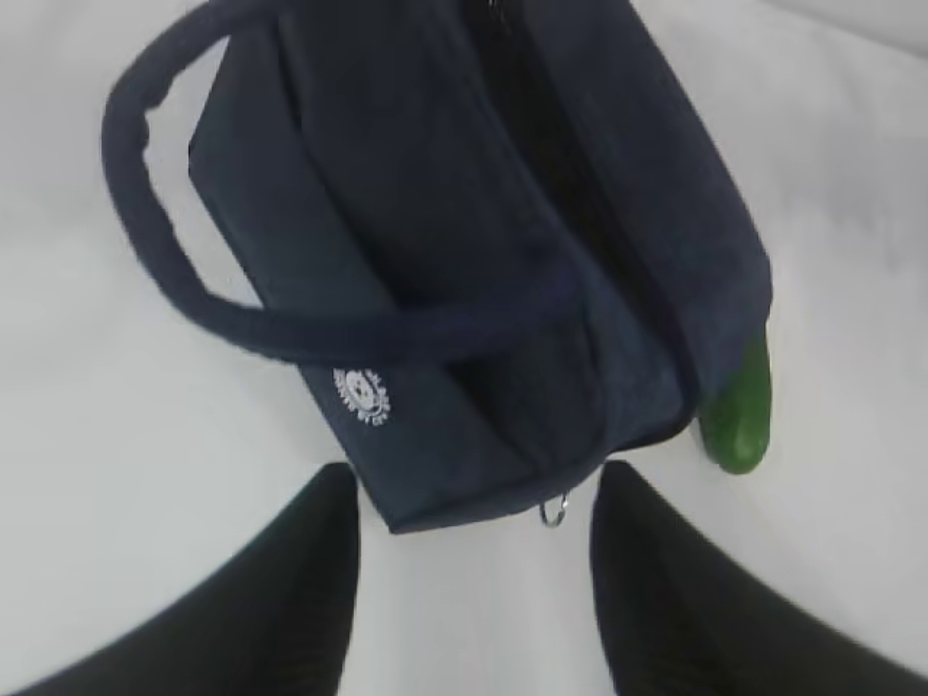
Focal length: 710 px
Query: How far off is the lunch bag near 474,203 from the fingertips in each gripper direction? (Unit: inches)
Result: 0.0 to the left / 1.3 up / 4.6 forward
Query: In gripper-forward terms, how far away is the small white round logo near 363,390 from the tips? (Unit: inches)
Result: 6.9
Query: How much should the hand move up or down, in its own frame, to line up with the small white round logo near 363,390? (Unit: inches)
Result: 2.4 down
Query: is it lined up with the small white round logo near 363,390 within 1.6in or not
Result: nope
